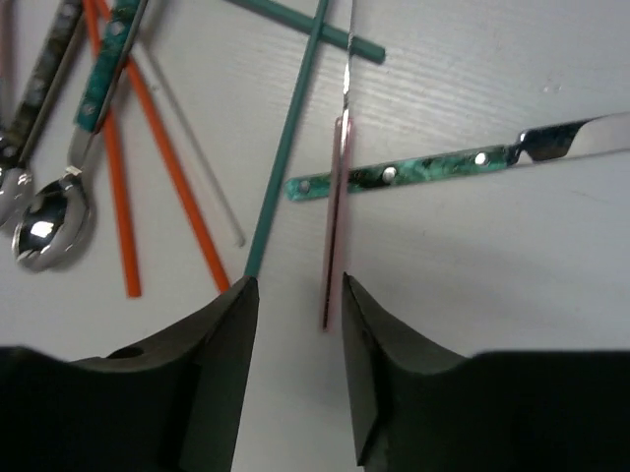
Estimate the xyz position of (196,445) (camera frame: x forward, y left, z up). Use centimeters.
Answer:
(7.7, 2.4, -4.1)

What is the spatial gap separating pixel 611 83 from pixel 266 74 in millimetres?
172

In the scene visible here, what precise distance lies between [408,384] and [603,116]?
0.676 ft

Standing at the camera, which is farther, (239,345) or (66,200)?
(66,200)

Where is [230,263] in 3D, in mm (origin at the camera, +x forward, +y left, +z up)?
(232, 51, -13)

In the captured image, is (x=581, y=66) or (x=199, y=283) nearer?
(x=581, y=66)

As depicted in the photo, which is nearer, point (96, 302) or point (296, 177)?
point (296, 177)

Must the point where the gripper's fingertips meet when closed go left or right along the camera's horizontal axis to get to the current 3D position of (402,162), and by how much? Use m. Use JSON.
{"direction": "right", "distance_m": 0.051}

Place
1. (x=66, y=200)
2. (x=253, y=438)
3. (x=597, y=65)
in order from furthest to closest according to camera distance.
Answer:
(x=253, y=438), (x=66, y=200), (x=597, y=65)

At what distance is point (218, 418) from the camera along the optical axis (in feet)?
0.296

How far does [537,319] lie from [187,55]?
24.2 cm

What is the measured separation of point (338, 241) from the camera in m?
0.218

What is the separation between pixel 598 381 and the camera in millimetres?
33

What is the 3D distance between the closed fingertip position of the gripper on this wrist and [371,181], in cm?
8.2

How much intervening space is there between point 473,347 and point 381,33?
0.577 ft

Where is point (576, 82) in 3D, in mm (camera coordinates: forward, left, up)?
(185, -127, 78)

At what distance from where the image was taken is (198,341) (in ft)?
0.271

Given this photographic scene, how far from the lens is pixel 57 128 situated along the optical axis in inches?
9.35

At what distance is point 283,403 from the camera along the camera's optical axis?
0.794ft

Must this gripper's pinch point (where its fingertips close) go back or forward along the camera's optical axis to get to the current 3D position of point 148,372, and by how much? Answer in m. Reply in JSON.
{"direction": "back", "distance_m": 0.094}

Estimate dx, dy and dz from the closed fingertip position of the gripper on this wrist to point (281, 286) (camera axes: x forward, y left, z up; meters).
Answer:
(0.080, 0.014, -0.010)

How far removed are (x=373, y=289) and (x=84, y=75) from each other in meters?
0.214

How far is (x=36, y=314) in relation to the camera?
26.5 cm

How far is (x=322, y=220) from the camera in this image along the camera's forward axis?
21.8cm

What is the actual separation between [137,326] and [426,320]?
18.3 cm

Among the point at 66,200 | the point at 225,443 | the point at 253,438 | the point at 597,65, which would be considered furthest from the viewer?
the point at 253,438

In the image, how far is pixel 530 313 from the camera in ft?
0.677
